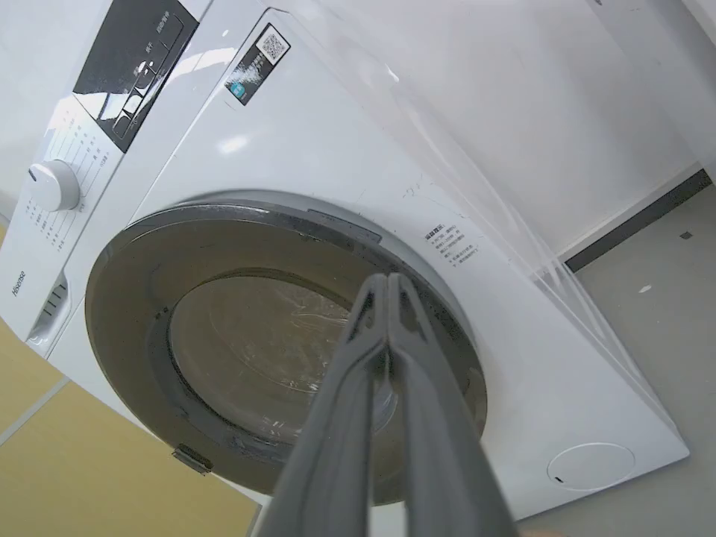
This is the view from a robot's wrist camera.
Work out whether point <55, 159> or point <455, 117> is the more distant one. Point <455, 117>
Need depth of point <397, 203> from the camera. Roughly 33.9cm
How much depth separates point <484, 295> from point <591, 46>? Roughly 27.8cm
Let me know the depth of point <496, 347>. Roughly 40.3cm
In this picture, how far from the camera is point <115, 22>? Roughly 31.8cm
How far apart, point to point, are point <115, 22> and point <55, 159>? Roughly 17.2cm
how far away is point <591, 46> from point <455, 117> Roughly 27.6cm
